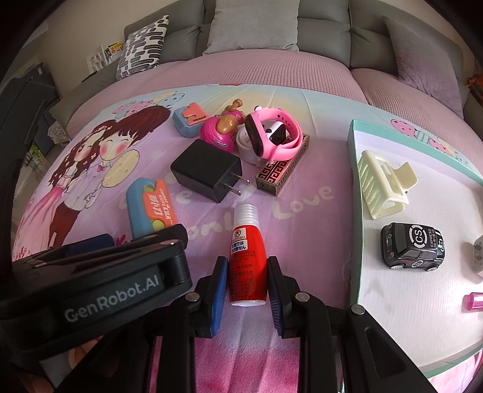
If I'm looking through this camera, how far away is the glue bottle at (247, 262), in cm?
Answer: around 11.0 centimeters
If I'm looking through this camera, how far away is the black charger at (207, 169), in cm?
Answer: around 14.8 centimeters
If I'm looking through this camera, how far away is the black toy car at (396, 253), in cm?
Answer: around 9.2 centimeters
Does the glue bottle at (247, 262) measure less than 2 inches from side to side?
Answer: yes
